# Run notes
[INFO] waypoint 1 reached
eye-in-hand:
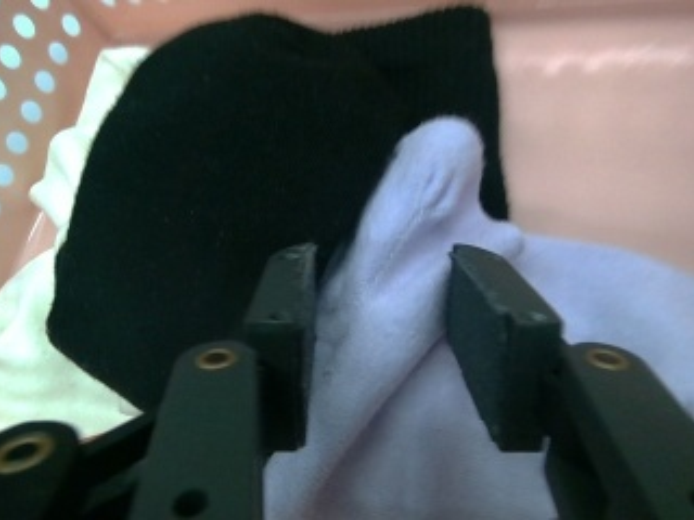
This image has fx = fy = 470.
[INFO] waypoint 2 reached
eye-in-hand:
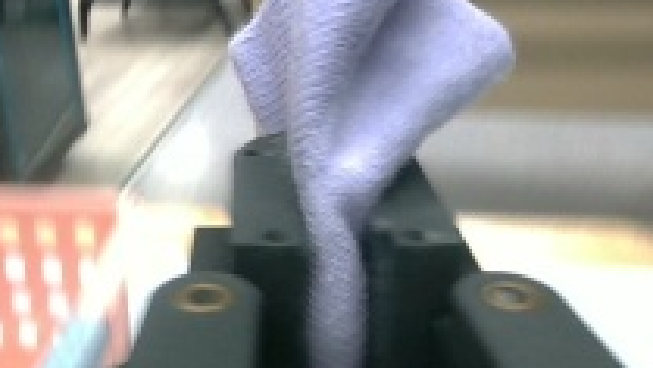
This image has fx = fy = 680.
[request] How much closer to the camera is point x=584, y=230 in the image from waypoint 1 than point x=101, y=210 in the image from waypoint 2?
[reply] 11.1 cm
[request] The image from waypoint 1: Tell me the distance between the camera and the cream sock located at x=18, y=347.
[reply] Around 16.2 cm
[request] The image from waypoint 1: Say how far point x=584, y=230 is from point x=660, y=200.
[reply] Around 2.1 cm
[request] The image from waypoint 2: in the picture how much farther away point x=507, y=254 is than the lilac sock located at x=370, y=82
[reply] Around 28.6 cm
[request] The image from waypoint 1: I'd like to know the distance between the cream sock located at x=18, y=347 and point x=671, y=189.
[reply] Around 21.2 cm
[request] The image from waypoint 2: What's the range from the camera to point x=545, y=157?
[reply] Around 206.5 cm
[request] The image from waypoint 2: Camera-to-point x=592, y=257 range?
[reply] Around 38.1 cm
